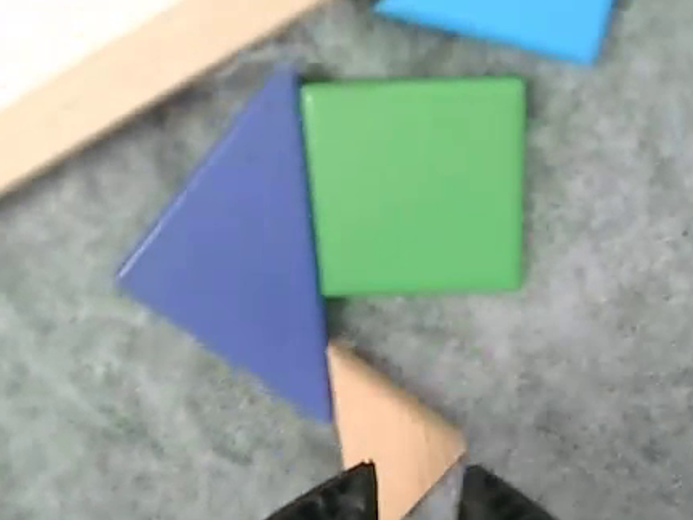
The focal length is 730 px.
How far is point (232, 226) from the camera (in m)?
0.123
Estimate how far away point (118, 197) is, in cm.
12.8
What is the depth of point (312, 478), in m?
0.153
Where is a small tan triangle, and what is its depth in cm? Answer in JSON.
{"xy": [388, 429], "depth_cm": 14.1}
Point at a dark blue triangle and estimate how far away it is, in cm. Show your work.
Pixel: (243, 268)
Edges: (121, 266), (312, 243)
Apparent size = sqrt((312 - 121)^2 + (266 - 243)^2) = 192 px
Real size ≈ 3.2 cm
Distance = focal length * real size / apparent size = 730 * 3.2 / 192 = 12.2 cm
